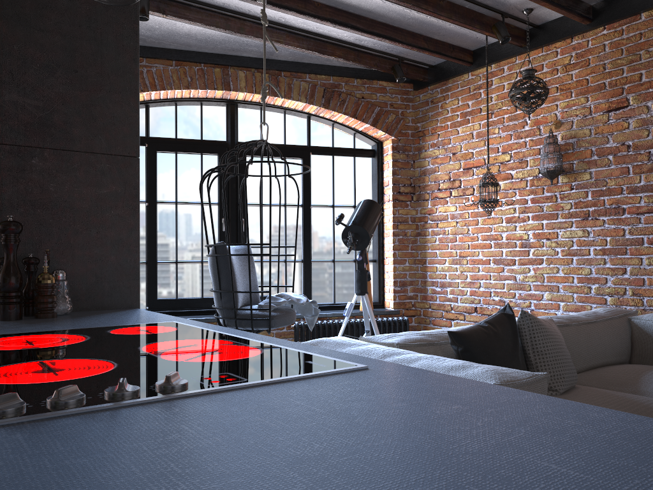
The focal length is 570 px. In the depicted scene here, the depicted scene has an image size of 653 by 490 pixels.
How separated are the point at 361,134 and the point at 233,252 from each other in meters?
2.44

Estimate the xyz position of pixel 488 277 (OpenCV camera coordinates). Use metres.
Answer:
(1.33, 0.23, 4.65)

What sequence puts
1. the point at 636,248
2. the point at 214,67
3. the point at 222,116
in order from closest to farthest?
the point at 636,248 → the point at 214,67 → the point at 222,116

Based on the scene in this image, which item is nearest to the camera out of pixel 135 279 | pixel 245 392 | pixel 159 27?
pixel 245 392

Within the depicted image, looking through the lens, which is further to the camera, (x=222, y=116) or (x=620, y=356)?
(x=222, y=116)

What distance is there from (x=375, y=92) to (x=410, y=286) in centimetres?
182

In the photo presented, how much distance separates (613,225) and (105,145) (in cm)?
332

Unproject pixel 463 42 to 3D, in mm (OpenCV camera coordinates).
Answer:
(1105, -1658, 4548)

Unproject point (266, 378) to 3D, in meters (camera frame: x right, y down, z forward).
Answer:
(-0.08, 0.17, 0.74)

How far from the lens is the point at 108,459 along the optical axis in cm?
45

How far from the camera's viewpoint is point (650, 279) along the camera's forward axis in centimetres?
362

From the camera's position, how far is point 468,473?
414mm

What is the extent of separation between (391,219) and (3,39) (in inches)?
156

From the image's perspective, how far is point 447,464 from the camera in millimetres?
433

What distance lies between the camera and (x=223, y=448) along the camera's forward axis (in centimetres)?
47

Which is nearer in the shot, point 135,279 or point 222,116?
point 135,279

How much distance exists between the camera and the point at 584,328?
3.13 metres

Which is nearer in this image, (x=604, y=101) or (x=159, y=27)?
(x=604, y=101)

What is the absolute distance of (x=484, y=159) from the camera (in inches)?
184

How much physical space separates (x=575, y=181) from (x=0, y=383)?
4.02 m

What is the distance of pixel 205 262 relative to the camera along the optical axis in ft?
16.3

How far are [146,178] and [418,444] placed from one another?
4719 millimetres

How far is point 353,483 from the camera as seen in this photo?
1.31 ft
